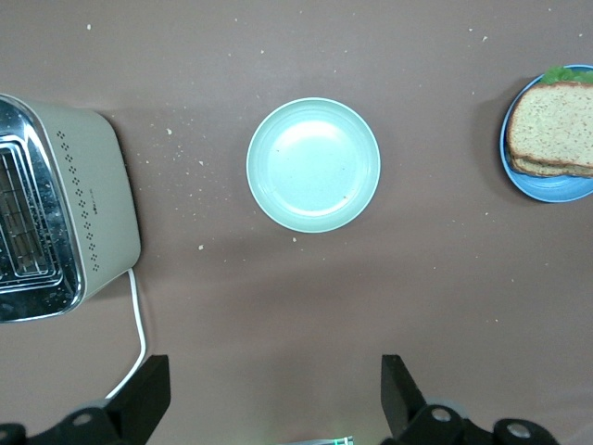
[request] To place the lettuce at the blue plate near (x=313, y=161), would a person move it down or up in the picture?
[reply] down
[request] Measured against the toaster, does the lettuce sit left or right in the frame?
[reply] right
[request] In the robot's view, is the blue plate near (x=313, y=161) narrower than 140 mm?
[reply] Nope.
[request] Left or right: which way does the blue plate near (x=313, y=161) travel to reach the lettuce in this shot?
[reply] right
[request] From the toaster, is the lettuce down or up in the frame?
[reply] up
